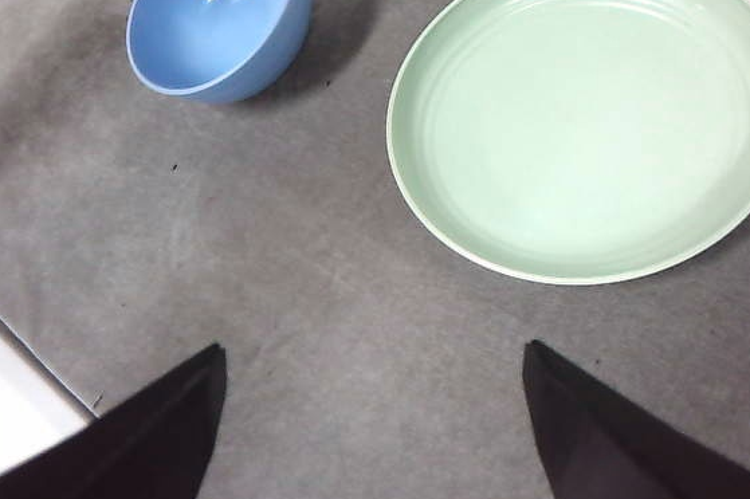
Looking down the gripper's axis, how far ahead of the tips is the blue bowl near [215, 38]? 35.9 centimetres.
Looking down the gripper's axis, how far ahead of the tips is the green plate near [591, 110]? 23.2 centimetres.
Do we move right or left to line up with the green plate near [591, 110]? Right.
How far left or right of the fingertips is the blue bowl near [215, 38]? 11.6 centimetres to the left.
